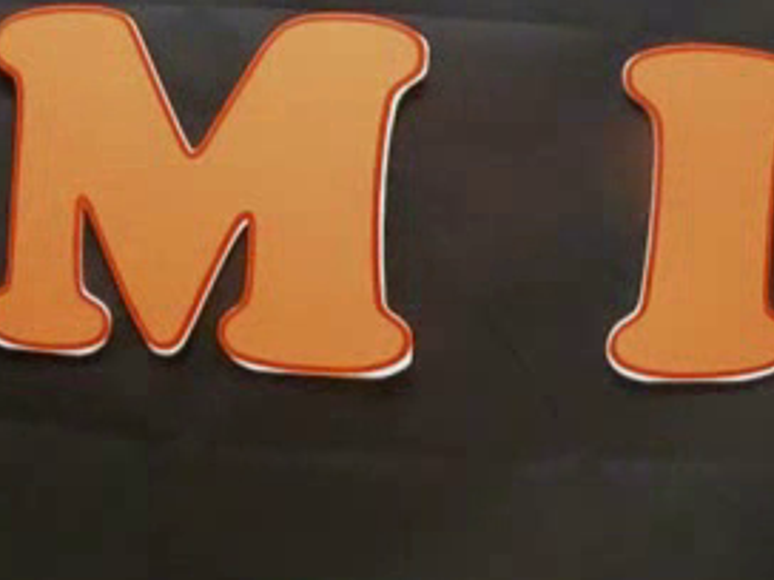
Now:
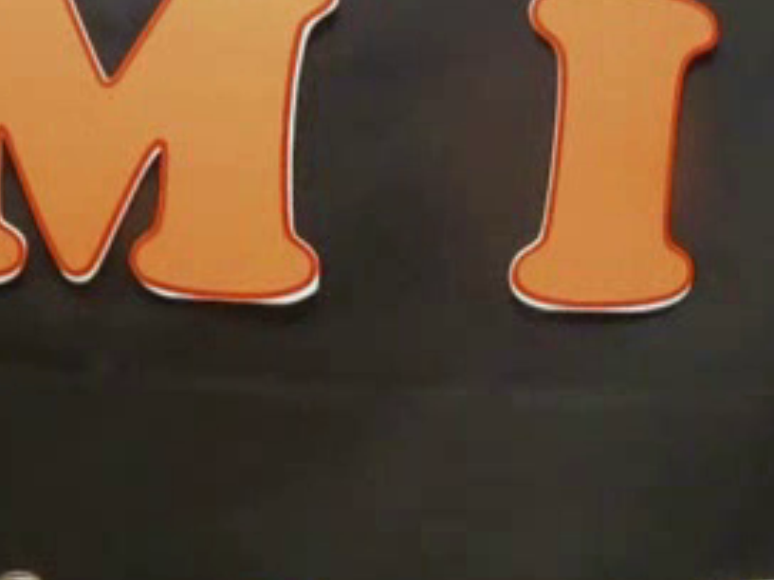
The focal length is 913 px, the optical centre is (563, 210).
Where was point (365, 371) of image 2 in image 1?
[460, 443]
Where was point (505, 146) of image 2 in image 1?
[600, 215]
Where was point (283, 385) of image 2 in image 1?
[375, 457]
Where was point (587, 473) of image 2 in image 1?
[685, 543]
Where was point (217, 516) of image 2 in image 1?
out of view
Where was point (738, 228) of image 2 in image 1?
out of view
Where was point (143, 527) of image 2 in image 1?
out of view
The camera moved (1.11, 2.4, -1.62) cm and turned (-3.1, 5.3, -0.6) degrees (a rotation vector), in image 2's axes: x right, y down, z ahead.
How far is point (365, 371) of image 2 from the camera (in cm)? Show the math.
In image 1: (460, 443)
Lens distortion: too large to triangulate
Estimated depth ≈ 72.6 cm
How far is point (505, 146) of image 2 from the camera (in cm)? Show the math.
In image 1: (600, 215)
Lens distortion: too large to triangulate
Estimated depth ≈ 74.2 cm
